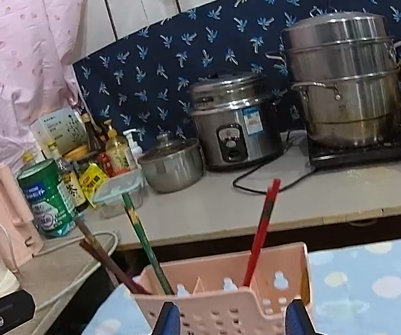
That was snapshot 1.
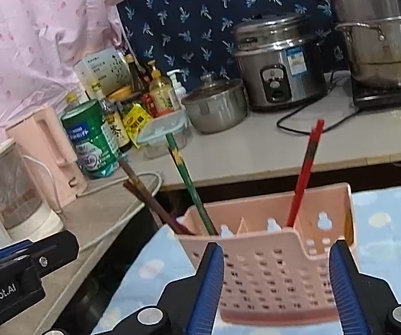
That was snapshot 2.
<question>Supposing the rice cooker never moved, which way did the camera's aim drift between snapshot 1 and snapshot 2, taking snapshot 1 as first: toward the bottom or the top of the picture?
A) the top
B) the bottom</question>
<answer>B) the bottom</answer>
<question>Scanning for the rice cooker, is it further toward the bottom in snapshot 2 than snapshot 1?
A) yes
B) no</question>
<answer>B) no</answer>
